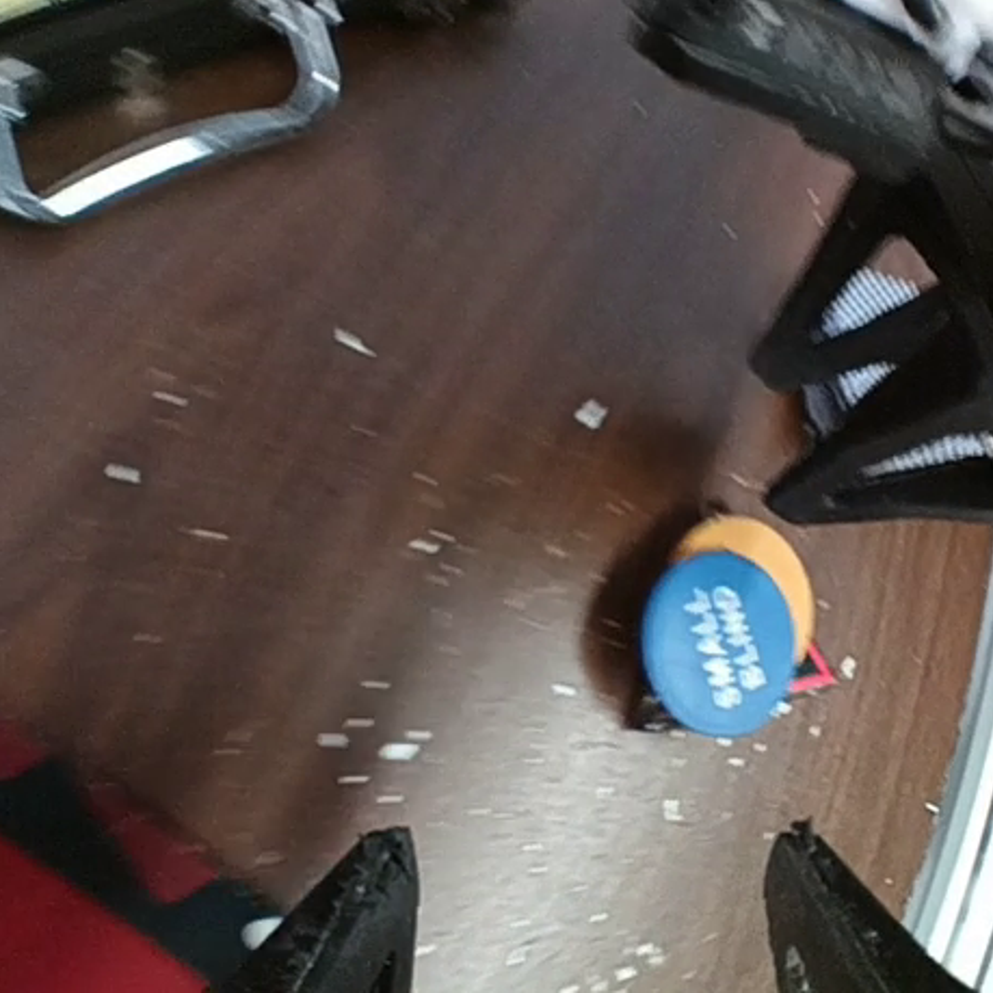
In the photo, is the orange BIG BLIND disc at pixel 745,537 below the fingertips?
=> No.
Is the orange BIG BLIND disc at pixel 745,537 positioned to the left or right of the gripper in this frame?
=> Pretty sure it's right.
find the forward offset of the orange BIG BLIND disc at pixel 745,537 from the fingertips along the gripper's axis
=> The orange BIG BLIND disc at pixel 745,537: 4.4 inches.
